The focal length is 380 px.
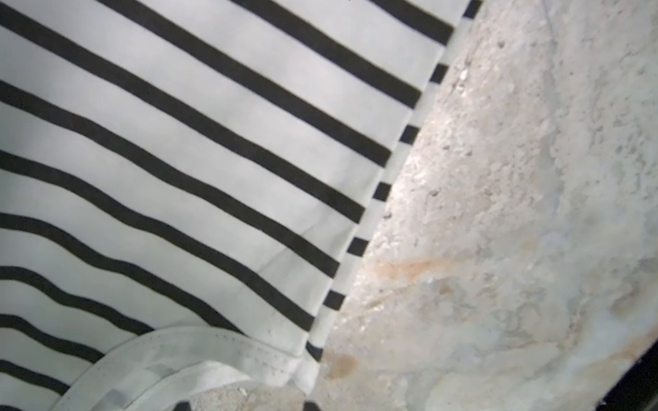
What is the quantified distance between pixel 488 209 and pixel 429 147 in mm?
31

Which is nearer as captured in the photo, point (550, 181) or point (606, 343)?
point (550, 181)

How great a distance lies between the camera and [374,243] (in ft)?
0.462

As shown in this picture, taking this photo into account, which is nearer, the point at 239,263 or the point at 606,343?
the point at 239,263

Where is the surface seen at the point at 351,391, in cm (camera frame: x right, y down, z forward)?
(0.7, 6.7, 15.5)

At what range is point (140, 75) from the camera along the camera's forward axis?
0.109 m

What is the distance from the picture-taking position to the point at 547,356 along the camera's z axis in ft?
0.553

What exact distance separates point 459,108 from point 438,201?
2.9 centimetres

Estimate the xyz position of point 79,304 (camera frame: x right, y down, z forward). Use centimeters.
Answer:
(-8.9, 3.4, 12.2)

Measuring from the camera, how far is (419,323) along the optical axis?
15.3cm

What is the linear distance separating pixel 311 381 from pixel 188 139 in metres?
0.097

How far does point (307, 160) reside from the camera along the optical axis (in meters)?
0.128

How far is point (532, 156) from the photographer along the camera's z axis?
0.146 meters

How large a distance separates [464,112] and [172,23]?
0.096 metres

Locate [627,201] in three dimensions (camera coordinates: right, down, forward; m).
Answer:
(0.099, -0.001, 0.158)

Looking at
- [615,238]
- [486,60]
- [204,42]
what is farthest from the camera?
[615,238]

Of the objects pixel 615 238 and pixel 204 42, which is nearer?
pixel 204 42

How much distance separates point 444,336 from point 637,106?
94 mm

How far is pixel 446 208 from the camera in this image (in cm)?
14.4

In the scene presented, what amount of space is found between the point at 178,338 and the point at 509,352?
126 mm

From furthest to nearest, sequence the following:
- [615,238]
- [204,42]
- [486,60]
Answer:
[615,238]
[486,60]
[204,42]

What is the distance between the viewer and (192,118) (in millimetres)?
116

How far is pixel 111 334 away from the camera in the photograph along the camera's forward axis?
12.8 centimetres
